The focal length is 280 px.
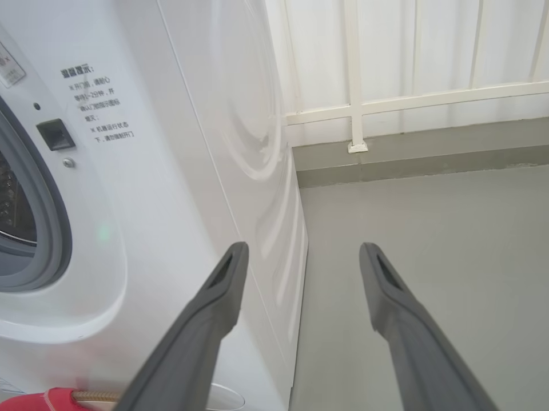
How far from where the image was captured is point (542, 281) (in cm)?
51.0

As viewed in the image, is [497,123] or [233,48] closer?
[233,48]

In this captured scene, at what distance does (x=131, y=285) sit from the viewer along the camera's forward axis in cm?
26.9

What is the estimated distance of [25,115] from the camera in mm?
218

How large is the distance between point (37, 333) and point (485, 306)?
0.728m

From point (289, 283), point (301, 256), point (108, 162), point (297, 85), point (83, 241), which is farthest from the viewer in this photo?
point (297, 85)

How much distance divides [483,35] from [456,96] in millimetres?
185

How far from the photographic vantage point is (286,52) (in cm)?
108.2

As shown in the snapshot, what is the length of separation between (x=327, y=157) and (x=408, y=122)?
0.367 metres

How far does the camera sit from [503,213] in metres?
0.710

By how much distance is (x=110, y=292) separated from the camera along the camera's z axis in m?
0.304

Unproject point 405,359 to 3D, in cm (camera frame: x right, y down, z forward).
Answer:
(3.1, 3.7, 6.2)

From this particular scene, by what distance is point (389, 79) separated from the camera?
1.040m

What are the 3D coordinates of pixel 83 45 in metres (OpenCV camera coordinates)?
(-0.106, -0.088, 0.166)

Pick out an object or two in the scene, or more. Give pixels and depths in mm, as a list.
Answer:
- white railing (444, 97): 967 mm
- low kerb (472, 142): 960 mm

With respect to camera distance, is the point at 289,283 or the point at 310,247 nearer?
the point at 289,283

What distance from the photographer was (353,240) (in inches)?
29.45

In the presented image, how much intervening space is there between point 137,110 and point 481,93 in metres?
1.136
